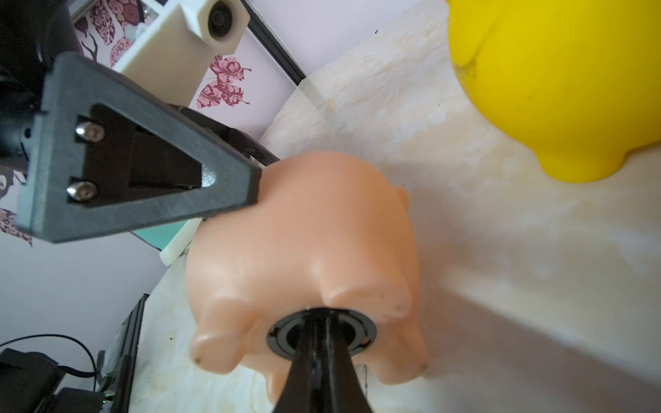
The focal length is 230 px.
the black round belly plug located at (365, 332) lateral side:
right
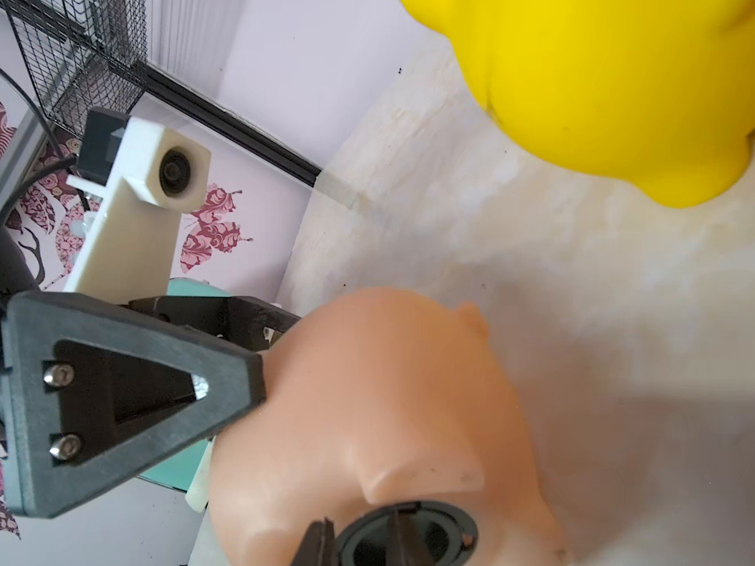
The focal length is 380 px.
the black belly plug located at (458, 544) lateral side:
right
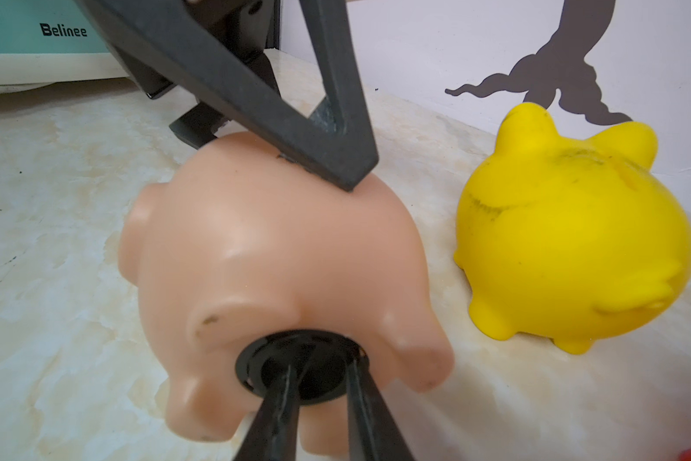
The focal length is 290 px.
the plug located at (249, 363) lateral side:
left
